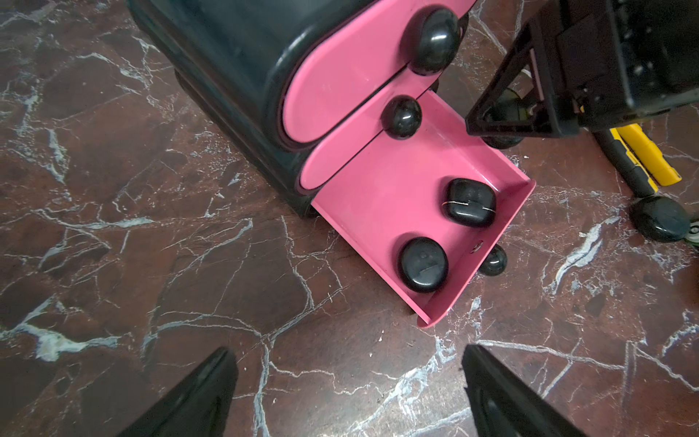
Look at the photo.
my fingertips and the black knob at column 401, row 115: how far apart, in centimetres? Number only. 15.0
